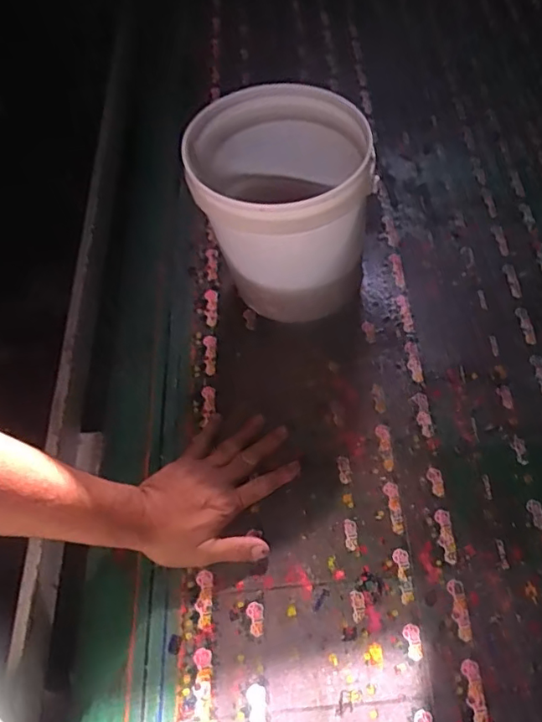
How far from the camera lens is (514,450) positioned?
55.0 centimetres

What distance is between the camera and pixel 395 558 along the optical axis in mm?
502

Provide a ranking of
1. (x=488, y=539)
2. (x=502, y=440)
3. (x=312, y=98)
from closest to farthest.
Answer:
(x=488, y=539)
(x=502, y=440)
(x=312, y=98)

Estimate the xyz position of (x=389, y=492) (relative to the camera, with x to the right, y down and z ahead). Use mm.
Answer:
(135, 149, 546)

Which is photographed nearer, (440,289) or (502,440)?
(502,440)

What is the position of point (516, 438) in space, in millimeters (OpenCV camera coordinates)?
(288, 92, 558)

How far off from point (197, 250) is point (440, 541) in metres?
0.54

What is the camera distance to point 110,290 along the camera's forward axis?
79.6cm

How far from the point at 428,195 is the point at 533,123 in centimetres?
25.6

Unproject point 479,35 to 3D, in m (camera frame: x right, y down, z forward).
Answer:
(0.479, -0.689, 1.232)

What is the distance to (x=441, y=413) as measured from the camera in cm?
59.4

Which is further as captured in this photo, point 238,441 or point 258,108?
point 258,108

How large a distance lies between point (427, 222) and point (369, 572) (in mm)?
526

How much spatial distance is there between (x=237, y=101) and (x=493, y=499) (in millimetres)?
540

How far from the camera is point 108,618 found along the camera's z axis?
53.7 centimetres

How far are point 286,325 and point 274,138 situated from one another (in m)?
0.22

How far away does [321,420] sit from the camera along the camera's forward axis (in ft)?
2.01

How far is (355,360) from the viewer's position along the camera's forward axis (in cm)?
66.3

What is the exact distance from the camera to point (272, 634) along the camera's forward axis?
0.48 meters

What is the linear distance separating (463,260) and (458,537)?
40.5 cm

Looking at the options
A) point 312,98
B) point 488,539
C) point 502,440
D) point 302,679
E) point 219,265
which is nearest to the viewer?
point 302,679

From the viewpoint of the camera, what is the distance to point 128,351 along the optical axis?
0.73m

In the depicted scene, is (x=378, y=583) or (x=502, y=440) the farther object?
(x=502, y=440)
